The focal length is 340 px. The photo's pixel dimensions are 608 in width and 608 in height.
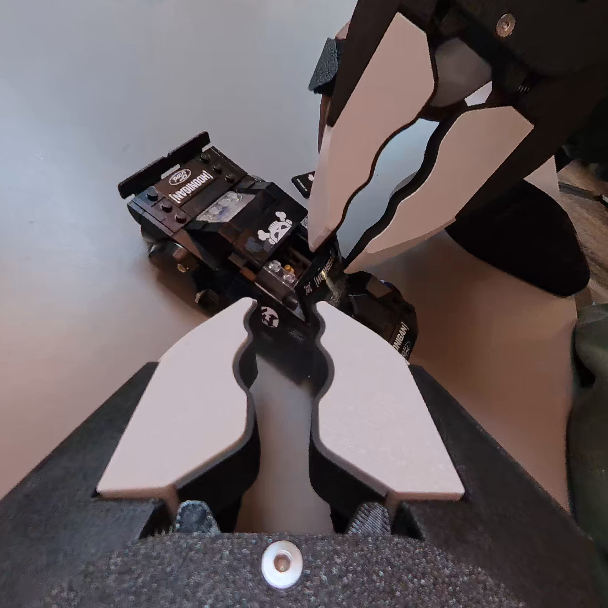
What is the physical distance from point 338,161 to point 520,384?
8.44 inches

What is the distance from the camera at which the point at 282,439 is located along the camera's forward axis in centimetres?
15.8

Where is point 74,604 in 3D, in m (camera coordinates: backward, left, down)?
(-0.040, 0.030, 0.039)

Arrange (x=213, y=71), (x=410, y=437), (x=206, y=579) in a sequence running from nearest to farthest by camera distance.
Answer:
(x=206, y=579) < (x=410, y=437) < (x=213, y=71)

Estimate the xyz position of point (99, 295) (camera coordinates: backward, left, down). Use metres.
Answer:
(-0.152, 0.094, -0.003)

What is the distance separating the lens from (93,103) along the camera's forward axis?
0.661 feet

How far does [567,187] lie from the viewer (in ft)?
8.74

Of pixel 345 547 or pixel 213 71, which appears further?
pixel 213 71

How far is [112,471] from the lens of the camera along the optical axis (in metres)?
0.06

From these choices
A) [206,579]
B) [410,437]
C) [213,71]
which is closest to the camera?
[206,579]

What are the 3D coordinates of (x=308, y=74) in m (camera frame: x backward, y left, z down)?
(-0.324, -0.002, -0.204)

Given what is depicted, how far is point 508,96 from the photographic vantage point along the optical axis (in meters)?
0.14

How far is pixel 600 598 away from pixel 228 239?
286 millimetres

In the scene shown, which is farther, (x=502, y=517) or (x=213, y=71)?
(x=213, y=71)

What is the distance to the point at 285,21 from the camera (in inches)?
13.83

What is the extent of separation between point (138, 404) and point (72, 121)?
0.19 m

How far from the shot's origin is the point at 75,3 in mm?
234

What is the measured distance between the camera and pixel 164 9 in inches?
10.77

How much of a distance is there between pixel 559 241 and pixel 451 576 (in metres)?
0.39

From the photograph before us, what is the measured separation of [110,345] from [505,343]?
0.888ft

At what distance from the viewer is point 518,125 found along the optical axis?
0.462 feet

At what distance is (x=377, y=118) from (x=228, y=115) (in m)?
0.15
